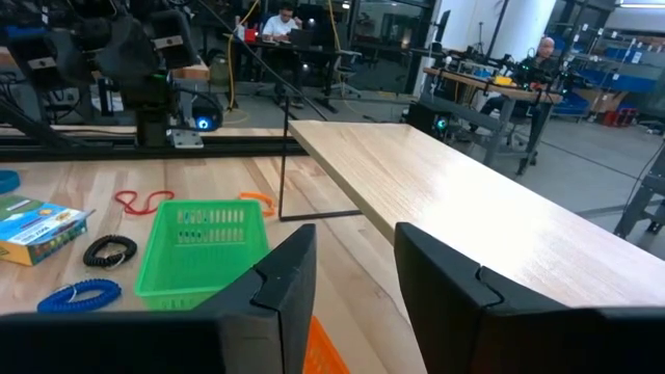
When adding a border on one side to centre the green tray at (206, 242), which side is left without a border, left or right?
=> right
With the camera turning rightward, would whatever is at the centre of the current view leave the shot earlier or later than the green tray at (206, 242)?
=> later
